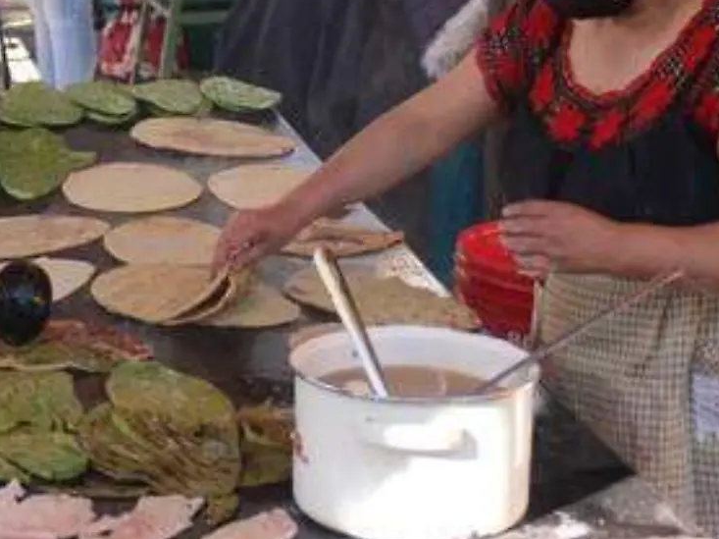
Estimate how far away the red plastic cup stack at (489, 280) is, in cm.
333.8
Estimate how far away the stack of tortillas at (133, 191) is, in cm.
334.2
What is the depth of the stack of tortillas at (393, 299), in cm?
278.5
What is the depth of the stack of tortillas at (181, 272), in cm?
282.4
